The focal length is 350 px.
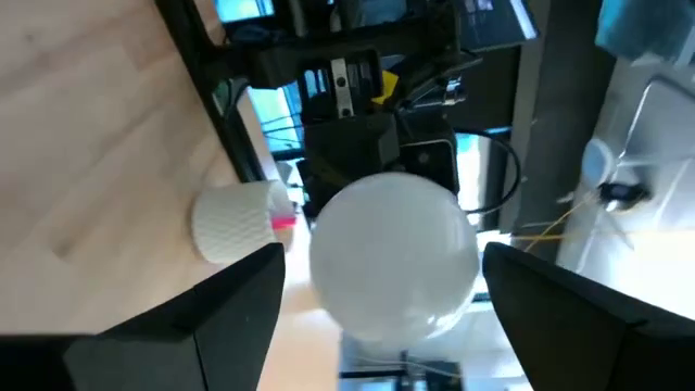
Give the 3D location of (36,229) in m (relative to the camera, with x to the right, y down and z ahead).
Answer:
(-0.267, 0.028, 0.293)

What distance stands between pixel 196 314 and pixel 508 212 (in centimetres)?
411.0

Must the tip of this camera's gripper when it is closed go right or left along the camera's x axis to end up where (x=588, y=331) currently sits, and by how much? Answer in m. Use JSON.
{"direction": "right", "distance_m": 0.033}

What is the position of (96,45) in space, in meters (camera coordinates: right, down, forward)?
(-0.278, -0.163, 0.375)

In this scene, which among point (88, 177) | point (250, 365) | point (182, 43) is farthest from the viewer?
point (182, 43)

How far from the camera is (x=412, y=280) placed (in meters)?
0.108

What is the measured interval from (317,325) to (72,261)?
900 millimetres

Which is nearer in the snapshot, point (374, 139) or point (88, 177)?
point (374, 139)

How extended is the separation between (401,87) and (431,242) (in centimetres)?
33.0

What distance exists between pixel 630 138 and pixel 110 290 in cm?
366.3

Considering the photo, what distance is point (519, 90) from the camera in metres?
3.094

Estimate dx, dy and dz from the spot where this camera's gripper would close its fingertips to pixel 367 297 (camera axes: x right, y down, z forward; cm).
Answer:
(-0.6, 1.3, 0.0)

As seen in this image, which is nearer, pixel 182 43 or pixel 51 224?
pixel 51 224

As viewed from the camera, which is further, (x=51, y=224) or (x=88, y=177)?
(x=88, y=177)

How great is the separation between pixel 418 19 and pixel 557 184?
374.7 centimetres

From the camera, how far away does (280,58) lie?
0.513 metres

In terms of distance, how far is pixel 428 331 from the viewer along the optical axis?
0.355 feet

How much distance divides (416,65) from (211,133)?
364mm

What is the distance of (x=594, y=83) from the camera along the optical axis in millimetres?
3038

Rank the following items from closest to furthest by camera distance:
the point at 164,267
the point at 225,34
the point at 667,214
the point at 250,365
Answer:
the point at 250,365
the point at 164,267
the point at 225,34
the point at 667,214

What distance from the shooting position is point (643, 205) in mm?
2920

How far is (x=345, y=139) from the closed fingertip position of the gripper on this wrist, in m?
0.133

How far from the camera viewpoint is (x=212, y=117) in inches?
23.43

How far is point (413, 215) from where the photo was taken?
0.366 feet

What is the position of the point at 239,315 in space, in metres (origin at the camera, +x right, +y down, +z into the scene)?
(-0.024, 0.025, 0.074)

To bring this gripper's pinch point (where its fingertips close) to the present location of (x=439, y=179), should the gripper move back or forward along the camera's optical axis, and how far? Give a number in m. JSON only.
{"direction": "forward", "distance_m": 0.164}

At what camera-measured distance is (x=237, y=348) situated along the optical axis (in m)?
0.073
